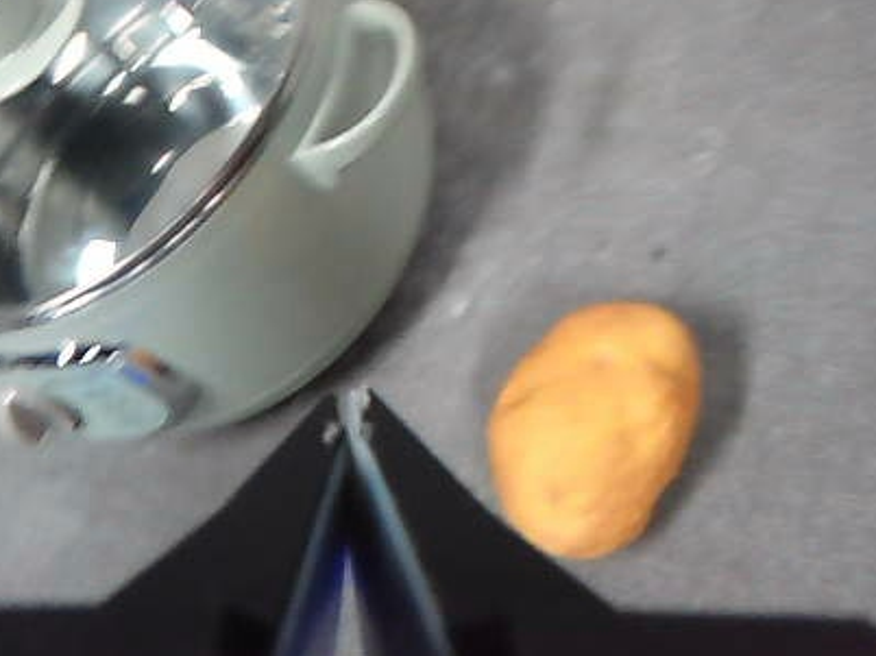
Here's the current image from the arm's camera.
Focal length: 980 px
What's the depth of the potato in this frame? ~32.5 centimeters
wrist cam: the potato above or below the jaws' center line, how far 10.6 centimeters down
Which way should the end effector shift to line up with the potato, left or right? Right
